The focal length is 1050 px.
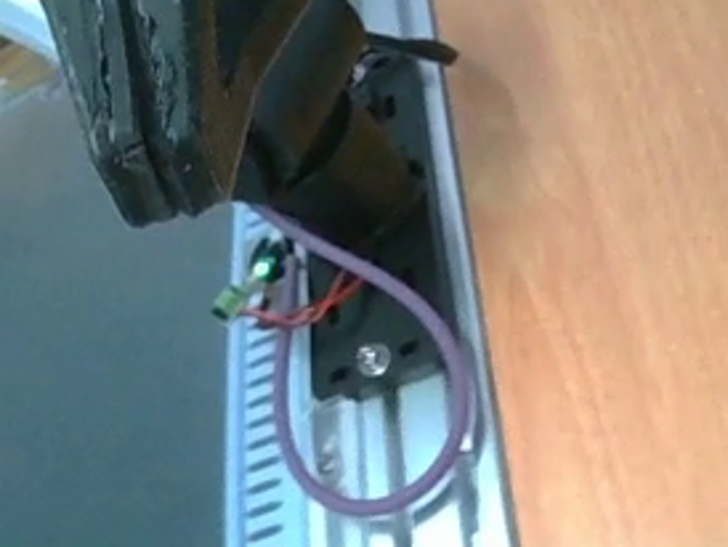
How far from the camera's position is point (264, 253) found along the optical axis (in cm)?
52.5

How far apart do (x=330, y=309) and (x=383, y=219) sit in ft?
0.157

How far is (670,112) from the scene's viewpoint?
0.449 metres

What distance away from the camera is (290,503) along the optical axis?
1.480 ft

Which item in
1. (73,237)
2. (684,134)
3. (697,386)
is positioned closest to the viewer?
(697,386)

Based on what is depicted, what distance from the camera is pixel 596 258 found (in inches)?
16.97

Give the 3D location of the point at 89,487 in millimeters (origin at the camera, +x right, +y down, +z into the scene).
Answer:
(-139, 108, 526)

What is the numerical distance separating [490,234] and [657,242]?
0.259 feet

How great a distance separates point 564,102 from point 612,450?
0.176 meters

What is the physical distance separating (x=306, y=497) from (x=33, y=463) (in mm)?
189

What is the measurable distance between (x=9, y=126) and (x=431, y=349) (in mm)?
460

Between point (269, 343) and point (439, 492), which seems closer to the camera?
point (439, 492)

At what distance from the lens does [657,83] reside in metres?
0.460

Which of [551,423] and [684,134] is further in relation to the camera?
[684,134]

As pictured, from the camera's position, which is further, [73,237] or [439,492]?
[73,237]

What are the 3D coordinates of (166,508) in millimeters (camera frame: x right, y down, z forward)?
(-93, 110, 489)

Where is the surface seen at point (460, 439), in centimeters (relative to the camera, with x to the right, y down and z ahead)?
(3.8, 6.5, 41.0)

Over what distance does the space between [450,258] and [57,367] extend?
250mm

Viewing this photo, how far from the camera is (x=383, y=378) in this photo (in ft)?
1.465

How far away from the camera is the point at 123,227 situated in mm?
624

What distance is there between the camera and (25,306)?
639 mm

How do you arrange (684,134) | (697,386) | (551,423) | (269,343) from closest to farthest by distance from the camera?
(697,386) → (551,423) → (684,134) → (269,343)

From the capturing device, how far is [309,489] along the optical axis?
1.386 ft
